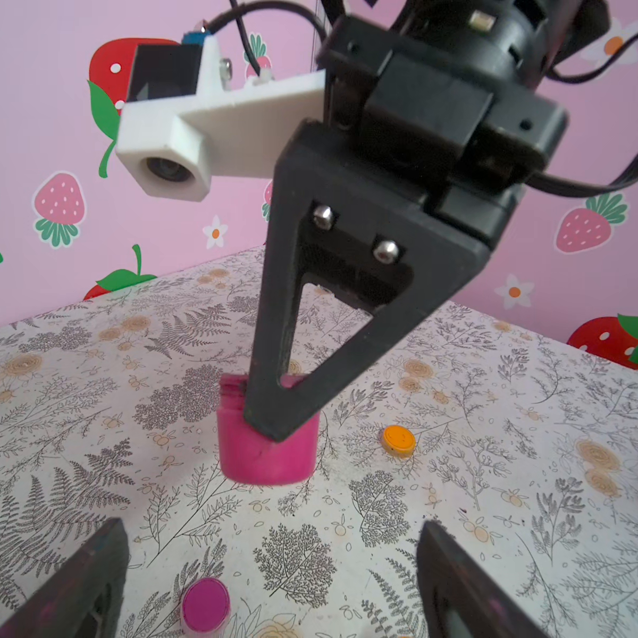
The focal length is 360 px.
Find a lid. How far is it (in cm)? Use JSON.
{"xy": [205, 601], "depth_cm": 23.9}
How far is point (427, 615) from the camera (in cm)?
8.2
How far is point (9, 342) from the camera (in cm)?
45.8
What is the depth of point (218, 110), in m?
0.121
